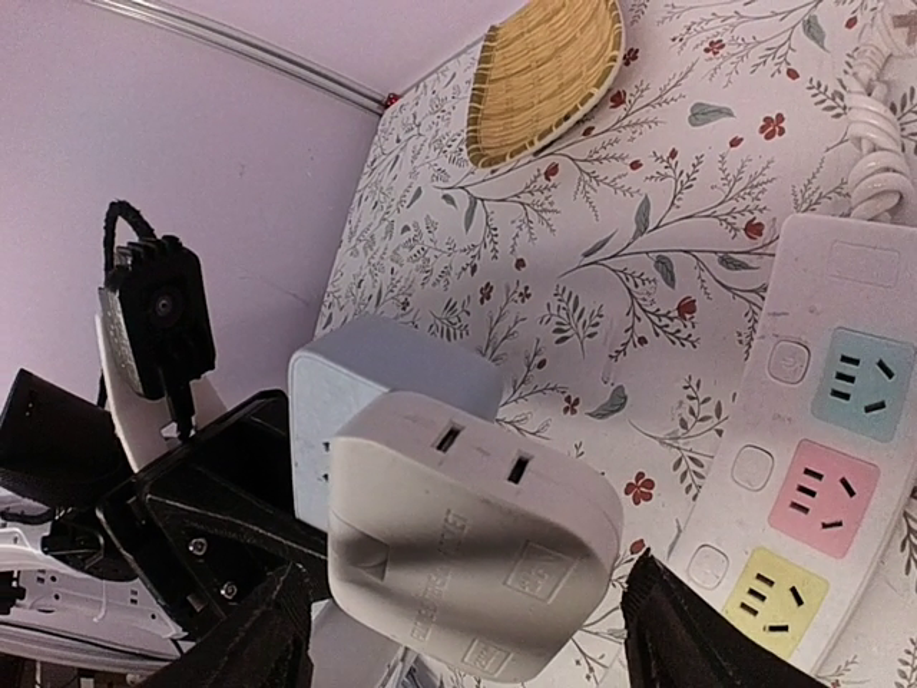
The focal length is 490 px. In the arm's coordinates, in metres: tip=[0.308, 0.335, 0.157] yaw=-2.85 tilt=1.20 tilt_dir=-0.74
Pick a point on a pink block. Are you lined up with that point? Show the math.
Pink block: at (828, 486)
Spot straight below the gripper: (467, 591)
Gap right in the image: about 0.050 m
Gap up in the image: about 0.016 m
Image right, in the arm's axes = (cos(yaw), sin(yaw)) = (cos(-2.85), sin(-2.85)) = (-0.958, -0.287)
Image up, in the arm's axes = (-sin(yaw), cos(yaw)) = (0.287, -0.958)
Move = gap right * image right + gap up * image up = 0.050 * (-0.958, -0.287) + 0.016 * (0.287, -0.958) = (-0.043, -0.030) m
Target = tip + move = (0.308, 0.335) + (-0.043, -0.030) = (0.265, 0.305) m
Length of the move = sqrt((-0.043)^2 + (-0.030)^2) = 0.052 m
Lined up (within 0.02 m)? 0.052 >= 0.02, so no
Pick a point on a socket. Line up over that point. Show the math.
Socket: at (775, 601)
Spot straight below the gripper: (467, 591)
Gap right in the image: about 0.023 m
Gap up in the image: about -0.020 m
Image right, in the arm's axes = (cos(yaw), sin(yaw)) = (cos(-2.85), sin(-2.85)) = (-0.958, -0.287)
Image up, in the arm's axes = (-sin(yaw), cos(yaw)) = (0.287, -0.958)
Move = gap right * image right + gap up * image up = 0.023 * (-0.958, -0.287) + (-0.020) * (0.287, -0.958) = (-0.028, 0.013) m
Target = tip + move = (0.308, 0.335) + (-0.028, 0.013) = (0.280, 0.348) m
Length of the move = sqrt((-0.028)^2 + 0.013^2) = 0.031 m
Lined up before moving (within 0.02 m)? 0.031 >= 0.02, so no
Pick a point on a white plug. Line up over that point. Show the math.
White plug: at (476, 536)
Spot straight below the gripper: (467, 591)
Gap right in the image: about 0.021 m
Gap up in the image: about 0.009 m
Image right, in the arm's axes = (cos(yaw), sin(yaw)) = (cos(-2.85), sin(-2.85)) = (-0.958, -0.287)
Image up, in the arm's axes = (-sin(yaw), cos(yaw)) = (0.287, -0.958)
Move = gap right * image right + gap up * image up = 0.021 * (-0.958, -0.287) + 0.009 * (0.287, -0.958) = (-0.018, -0.015) m
Target = tip + move = (0.308, 0.335) + (-0.018, -0.015) = (0.290, 0.320) m
Length of the move = sqrt((-0.018)^2 + (-0.015)^2) = 0.023 m
Lined up before moving (within 0.02 m)? 0.023 >= 0.02, so no
